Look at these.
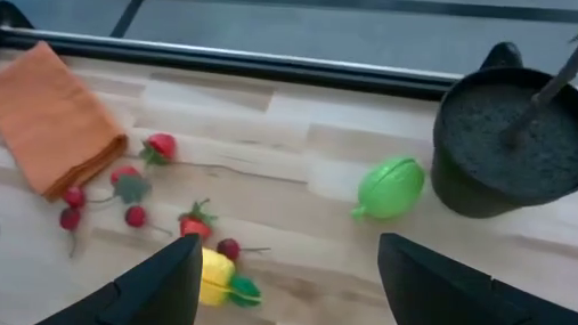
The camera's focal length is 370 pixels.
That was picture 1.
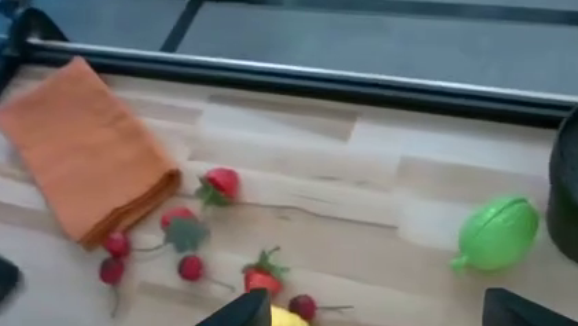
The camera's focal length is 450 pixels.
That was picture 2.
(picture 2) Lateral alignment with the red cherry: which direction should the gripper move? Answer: left
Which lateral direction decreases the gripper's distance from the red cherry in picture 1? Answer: left
